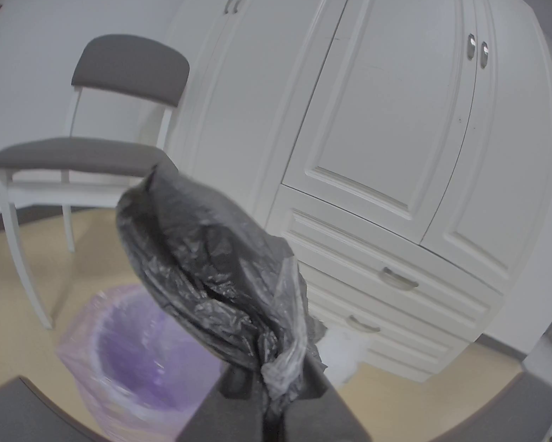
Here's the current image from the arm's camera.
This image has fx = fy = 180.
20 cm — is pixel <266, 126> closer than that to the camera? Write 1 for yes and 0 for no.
0
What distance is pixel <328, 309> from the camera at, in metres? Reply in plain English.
Relative to the camera, pixel <328, 309> sits at a depth of 0.52 m.
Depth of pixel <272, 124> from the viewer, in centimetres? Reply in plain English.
Pixel <272, 124> lies at roughly 48 cm from the camera.
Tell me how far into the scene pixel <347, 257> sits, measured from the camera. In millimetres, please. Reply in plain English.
Pixel <347, 257> appears at a camera distance of 466 mm.
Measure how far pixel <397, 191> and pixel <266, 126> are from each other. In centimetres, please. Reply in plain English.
The actual distance between pixel <397, 191> and pixel <266, 126> is close to 38 cm.
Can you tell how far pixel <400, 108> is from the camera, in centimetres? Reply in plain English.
Measured from the camera, pixel <400, 108> is 36 cm away.
